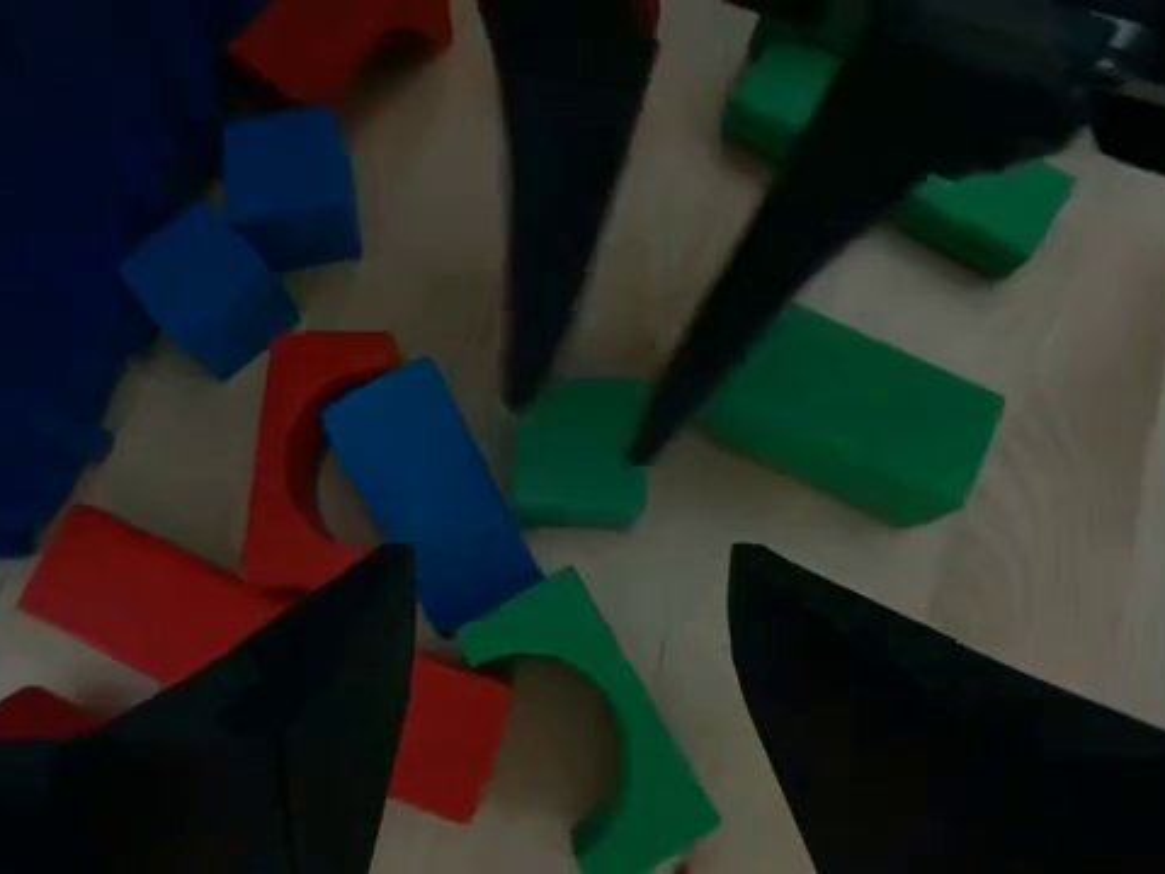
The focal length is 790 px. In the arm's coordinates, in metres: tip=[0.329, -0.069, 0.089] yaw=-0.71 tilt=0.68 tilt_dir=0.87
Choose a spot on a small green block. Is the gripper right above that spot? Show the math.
Small green block: pixel (578, 462)
Going straight down, the gripper lands at: (557, 628)
Error right in the picture ≈ 0.006 m
Error up in the picture ≈ 0.036 m
Picture right, in the arm's axes = (cos(yaw), sin(yaw)) = (cos(-0.71), sin(-0.71)) = (0.758, -0.652)
Picture up, in the arm's axes = (-sin(yaw), cos(yaw)) = (0.652, 0.758)
Move = error right × picture right + error up × picture up = 0.006 × (0.758, -0.652) + 0.036 × (0.652, 0.758) = (0.028, 0.023) m
Target = tip + move = (0.329, -0.069) + (0.028, 0.023) = (0.357, -0.046) m
Length of the move = √(0.028² + 0.023²) = 0.036 m
Lined up (within 0.02 m)? 0.036 ≥ 0.02, so no
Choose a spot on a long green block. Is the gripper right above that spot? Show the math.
Long green block: pixel (853, 416)
Going straight down, the gripper lands at: (557, 628)
Error right in the picture ≈ 0.067 m
Error up in the picture ≈ 0.046 m
Picture right, in the arm's axes = (cos(yaw), sin(yaw)) = (cos(-0.71), sin(-0.71)) = (0.758, -0.652)
Picture up, in the arm's axes = (-sin(yaw), cos(yaw)) = (0.652, 0.758)
Move = error right × picture right + error up × picture up = 0.067 × (0.758, -0.652) + 0.046 × (0.652, 0.758) = (0.081, -0.009) m
Target = tip + move = (0.329, -0.069) + (0.081, -0.009) = (0.410, -0.078) m
Length of the move = √(0.081² + (-0.009)²) = 0.081 m
Lined up (within 0.02 m)? 0.081 ≥ 0.02, so no
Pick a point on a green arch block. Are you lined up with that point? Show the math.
Green arch block: pixel (641, 744)
Going straight down, the gripper lands at: (557, 628)
Error right in the picture ≈ 0.017 m
Error up in the picture ≈ -0.023 m
Picture right, in the arm's axes = (cos(yaw), sin(yaw)) = (cos(-0.71), sin(-0.71)) = (0.758, -0.652)
Picture up, in the arm's axes = (-sin(yaw), cos(yaw)) = (0.652, 0.758)
Move = error right × picture right + error up × picture up = 0.017 × (0.758, -0.652) + (-0.023) × (0.652, 0.758) = (-0.002, -0.029) m
Target = tip + move = (0.329, -0.069) + (-0.002, -0.029) = (0.327, -0.098) m
Length of the move = √((-0.002)² + (-0.029)²) = 0.029 m
Lined up (within 0.02 m)? 0.029 ≥ 0.02, so no
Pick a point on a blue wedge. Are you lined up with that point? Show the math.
Blue wedge: pixel (428, 486)
Going straight down, the gripper lands at: (557, 628)
Error right in the picture ≈ -0.029 m
Error up in the picture ≈ 0.034 m
Picture right, in the arm's axes = (cos(yaw), sin(yaw)) = (cos(-0.71), sin(-0.71)) = (0.758, -0.652)
Picture up, in the arm's axes = (-sin(yaw), cos(yaw)) = (0.652, 0.758)
Move = error right × picture right + error up × picture up = -0.029 × (0.758, -0.652) + 0.034 × (0.652, 0.758) = (0.000, 0.045) m
Target = tip + move = (0.329, -0.069) + (0.000, 0.045) = (0.329, -0.024) m
Length of the move = √(0.000² + 0.045²) = 0.045 m
Lined up (within 0.02 m)? 0.045 ≥ 0.02, so no
